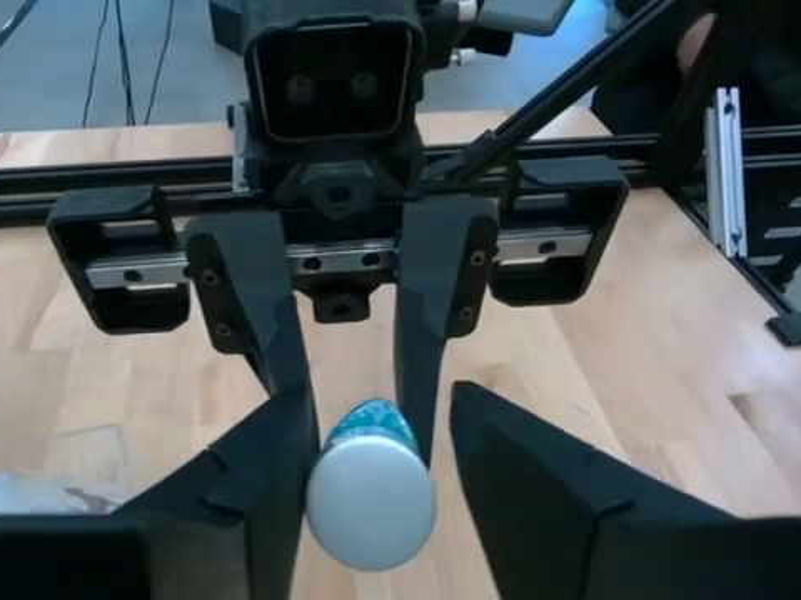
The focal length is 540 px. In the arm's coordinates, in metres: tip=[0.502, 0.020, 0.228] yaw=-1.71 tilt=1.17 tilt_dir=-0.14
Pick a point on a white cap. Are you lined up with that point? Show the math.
White cap: pixel (369, 502)
Spot straight below the gripper: (376, 413)
Gap right in the picture ≈ -0.003 m
Gap up in the picture ≈ -0.024 m
Picture right, in the arm's axes = (cos(yaw), sin(yaw)) = (cos(-1.71), sin(-1.71)) = (-0.139, -0.990)
Picture up, in the arm's axes = (-sin(yaw), cos(yaw)) = (0.990, -0.139)
Move = gap right * picture right + gap up * picture up = -0.003 * (-0.139, -0.990) + (-0.024) * (0.990, -0.139) = (-0.023, 0.006) m
Target = tip + move = (0.502, 0.020) + (-0.023, 0.006) = (0.479, 0.026) m
Distance to move = sqrt((-0.023)^2 + 0.006^2) = 0.024 m
Lined up (within 0.02 m)? 0.024 >= 0.02, so no
